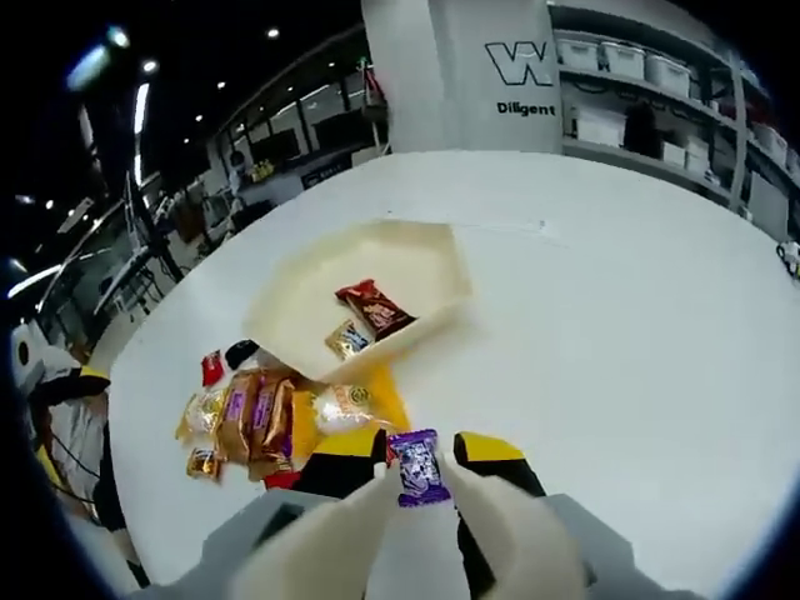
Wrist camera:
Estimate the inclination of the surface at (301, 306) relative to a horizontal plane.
2 degrees
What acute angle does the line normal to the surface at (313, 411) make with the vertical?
11 degrees
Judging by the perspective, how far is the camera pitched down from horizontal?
39 degrees
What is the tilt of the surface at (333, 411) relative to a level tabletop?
12 degrees
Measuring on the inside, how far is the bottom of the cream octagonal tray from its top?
0.027 m
